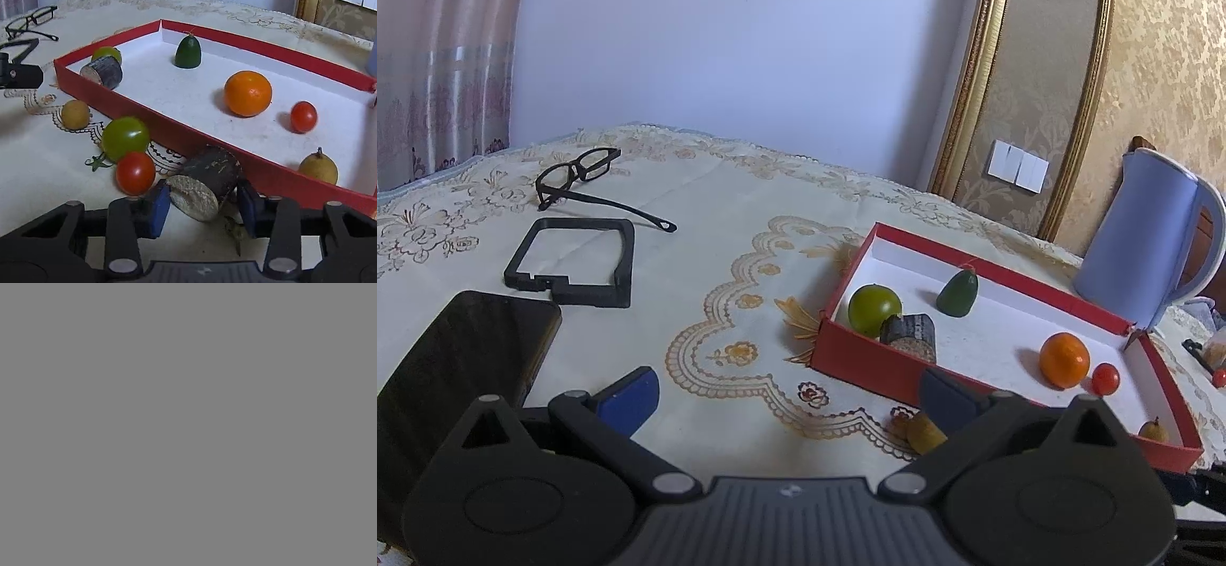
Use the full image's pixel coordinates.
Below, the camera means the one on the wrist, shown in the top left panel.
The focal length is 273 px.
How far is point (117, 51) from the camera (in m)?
0.286
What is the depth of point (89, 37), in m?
0.411
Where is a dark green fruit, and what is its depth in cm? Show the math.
Pixel: (187, 53)
Edge pixels: (185, 68), (193, 35)
Apparent size = sqrt((193 - 185)^2 + (68 - 35)^2) = 34 px
Physical size ≈ 4.1 cm
Depth = focal length * physical size / apparent size = 273 * 4.1 / 34 = 32.9 cm
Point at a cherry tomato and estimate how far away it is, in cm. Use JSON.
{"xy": [303, 116], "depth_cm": 21.8}
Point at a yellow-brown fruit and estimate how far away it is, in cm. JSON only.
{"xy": [75, 114], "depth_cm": 20.7}
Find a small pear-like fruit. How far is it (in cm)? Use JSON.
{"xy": [318, 167], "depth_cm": 16.3}
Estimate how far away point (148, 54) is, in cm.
34.9
